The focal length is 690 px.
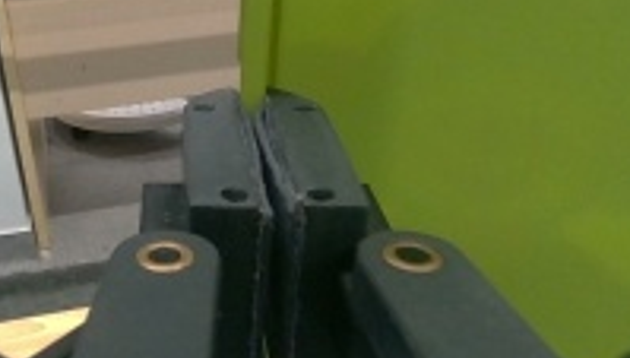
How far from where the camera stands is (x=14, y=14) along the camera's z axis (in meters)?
1.234

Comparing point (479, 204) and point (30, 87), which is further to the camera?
point (30, 87)

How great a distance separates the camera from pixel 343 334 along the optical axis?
8.5cm

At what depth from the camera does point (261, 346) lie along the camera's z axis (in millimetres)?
90

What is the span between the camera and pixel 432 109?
0.551ft

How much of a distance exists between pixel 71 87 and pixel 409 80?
1.316 m

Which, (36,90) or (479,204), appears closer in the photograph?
(479,204)

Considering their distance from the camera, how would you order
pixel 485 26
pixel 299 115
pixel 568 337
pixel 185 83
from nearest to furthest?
1. pixel 299 115
2. pixel 485 26
3. pixel 568 337
4. pixel 185 83

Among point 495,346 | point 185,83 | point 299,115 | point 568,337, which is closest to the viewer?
point 495,346

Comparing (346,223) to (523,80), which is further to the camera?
(523,80)

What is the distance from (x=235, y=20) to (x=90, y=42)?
308mm

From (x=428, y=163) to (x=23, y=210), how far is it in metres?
1.416

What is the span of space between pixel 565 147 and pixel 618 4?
34mm

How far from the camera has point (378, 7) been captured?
6.09 inches

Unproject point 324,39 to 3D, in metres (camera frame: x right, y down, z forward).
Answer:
(0.002, -0.032, 0.156)

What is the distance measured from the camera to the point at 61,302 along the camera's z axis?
136.0cm

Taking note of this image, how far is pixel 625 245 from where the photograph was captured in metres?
0.186

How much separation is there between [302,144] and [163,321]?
40 mm

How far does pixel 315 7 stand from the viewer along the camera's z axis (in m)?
0.152

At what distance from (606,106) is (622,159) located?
0.014m

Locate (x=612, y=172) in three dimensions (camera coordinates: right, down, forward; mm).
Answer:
(69, -2, 179)

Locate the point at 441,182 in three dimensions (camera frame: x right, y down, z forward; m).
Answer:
(0.029, 0.000, 0.174)

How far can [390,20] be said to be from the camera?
15.7 cm
